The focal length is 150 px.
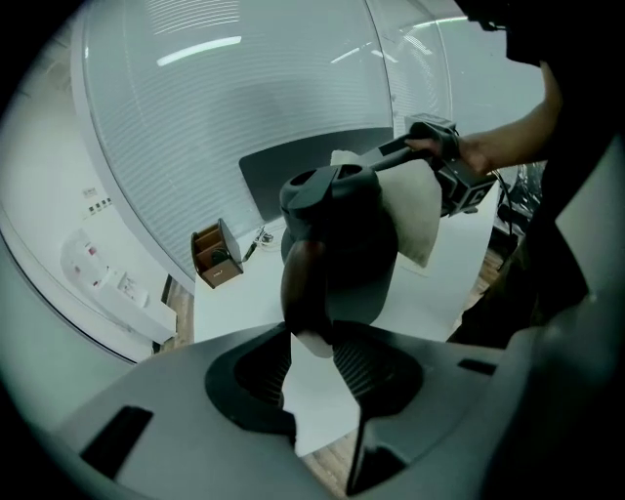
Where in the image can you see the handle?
(307, 293)

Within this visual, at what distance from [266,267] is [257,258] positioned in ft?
0.179

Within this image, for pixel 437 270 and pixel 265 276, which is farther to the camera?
pixel 265 276

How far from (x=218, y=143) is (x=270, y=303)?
0.514 m

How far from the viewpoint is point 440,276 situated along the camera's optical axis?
24.7 cm

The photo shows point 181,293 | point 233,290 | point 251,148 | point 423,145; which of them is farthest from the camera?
point 181,293

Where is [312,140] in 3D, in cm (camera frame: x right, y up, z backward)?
(0.3, 40.9, -47.1)

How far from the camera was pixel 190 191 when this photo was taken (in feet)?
1.281

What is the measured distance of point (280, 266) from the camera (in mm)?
374

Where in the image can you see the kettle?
(343, 243)

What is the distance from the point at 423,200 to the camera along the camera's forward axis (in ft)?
0.380

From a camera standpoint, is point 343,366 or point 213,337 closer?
point 343,366

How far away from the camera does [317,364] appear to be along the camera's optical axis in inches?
7.74

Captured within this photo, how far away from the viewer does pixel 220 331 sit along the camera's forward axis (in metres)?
0.269

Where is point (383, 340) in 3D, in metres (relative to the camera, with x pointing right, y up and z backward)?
(0.034, -0.043, -0.060)

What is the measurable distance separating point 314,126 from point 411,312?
68.0 cm

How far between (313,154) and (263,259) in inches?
16.77

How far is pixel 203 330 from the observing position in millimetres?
274

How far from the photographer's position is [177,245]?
17.00 inches
